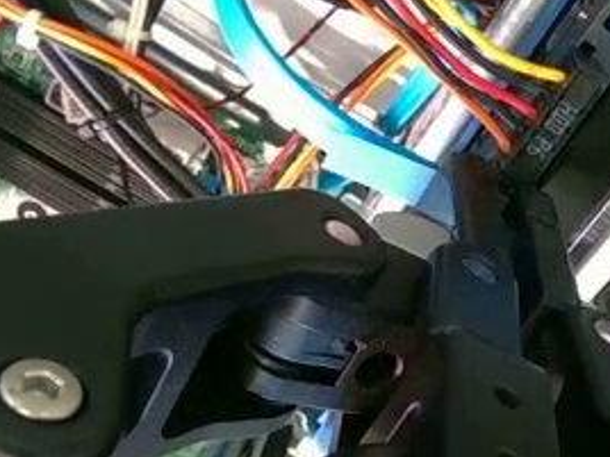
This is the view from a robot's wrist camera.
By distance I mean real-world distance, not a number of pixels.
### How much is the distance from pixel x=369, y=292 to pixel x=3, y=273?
I'd say 46mm.

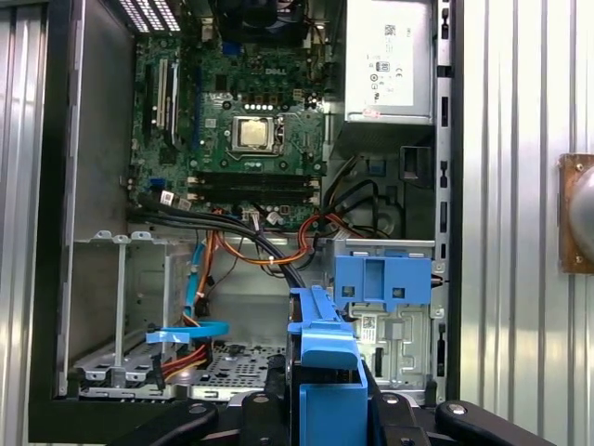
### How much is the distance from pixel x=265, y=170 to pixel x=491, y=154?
I'd say 301mm.

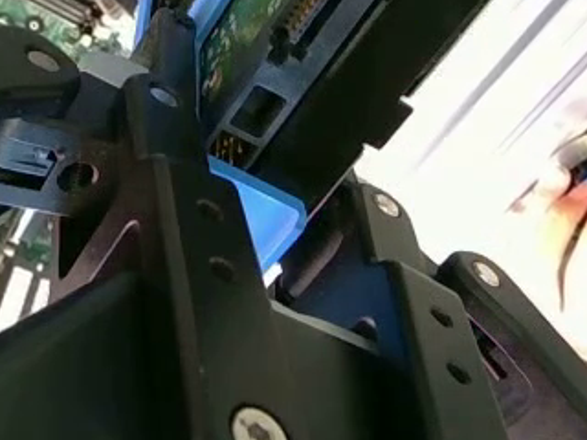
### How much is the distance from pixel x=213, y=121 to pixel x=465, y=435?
I'd say 65mm.

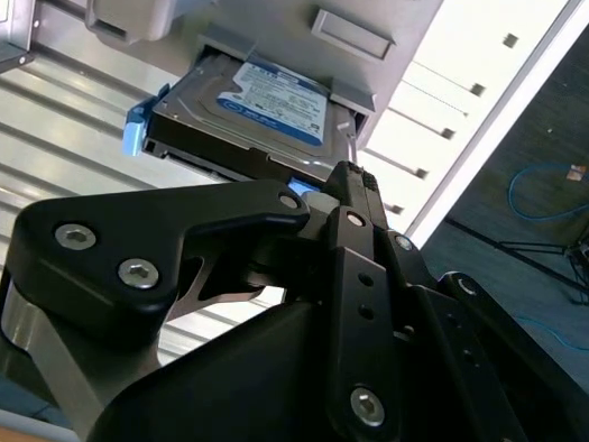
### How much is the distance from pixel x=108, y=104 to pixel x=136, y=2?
I'd say 196mm.

